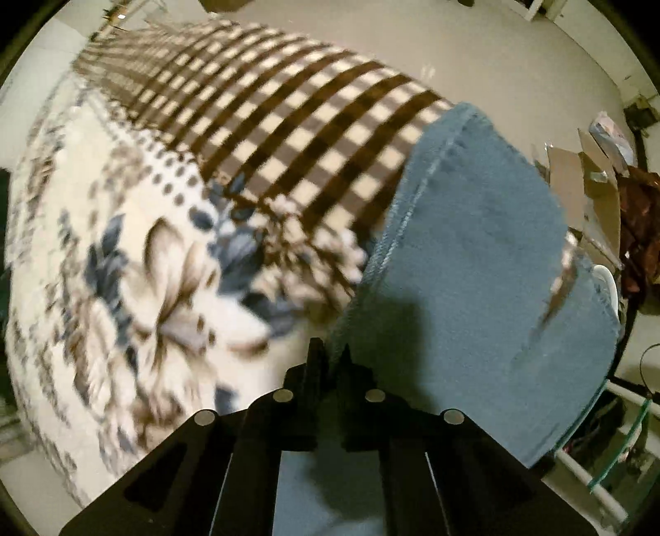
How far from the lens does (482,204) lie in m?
0.130

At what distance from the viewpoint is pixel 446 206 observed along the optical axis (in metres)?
0.129

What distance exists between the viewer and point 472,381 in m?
0.125

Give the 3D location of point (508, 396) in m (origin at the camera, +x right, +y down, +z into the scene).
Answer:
(0.122, 0.078, 0.126)

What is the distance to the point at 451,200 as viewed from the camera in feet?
0.422

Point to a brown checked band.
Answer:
(268,123)

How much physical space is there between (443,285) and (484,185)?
72 millimetres

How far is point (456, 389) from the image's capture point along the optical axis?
0.125 m

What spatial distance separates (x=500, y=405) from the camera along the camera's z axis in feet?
0.411

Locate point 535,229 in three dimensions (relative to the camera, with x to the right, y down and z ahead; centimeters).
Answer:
(14.2, -3.5, 12.8)

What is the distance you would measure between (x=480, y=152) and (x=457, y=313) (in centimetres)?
10.4

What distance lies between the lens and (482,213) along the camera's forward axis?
0.130 m

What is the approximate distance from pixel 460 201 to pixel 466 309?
0.063 metres

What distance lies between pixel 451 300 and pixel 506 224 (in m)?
0.064

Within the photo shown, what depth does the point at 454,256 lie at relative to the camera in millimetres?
130
